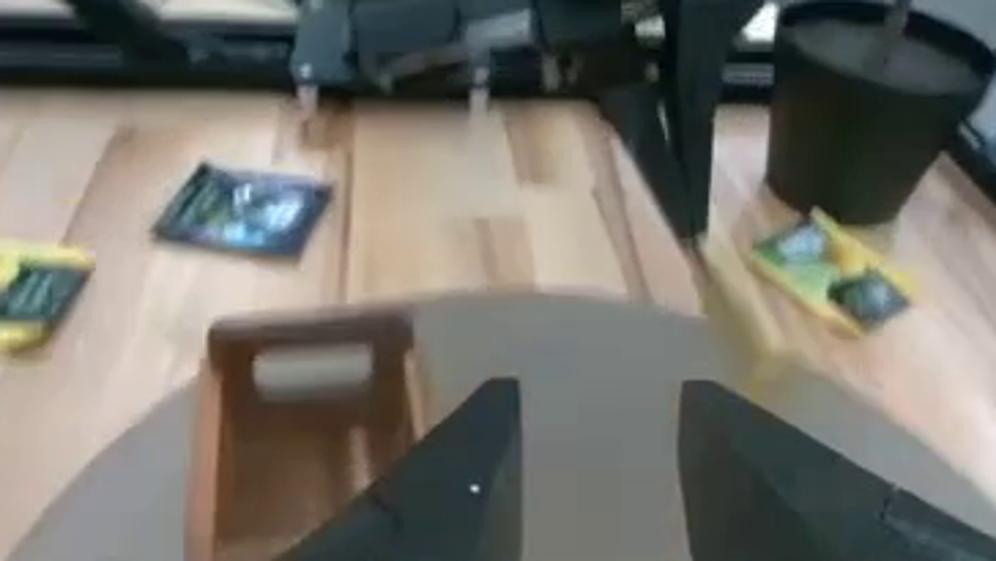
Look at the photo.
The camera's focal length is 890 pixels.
(1) How far does the black cup at (879, 94) sit from the gripper fingertips? No need to be exact. Spell it out.
Solution: three hundred eighty-five millimetres
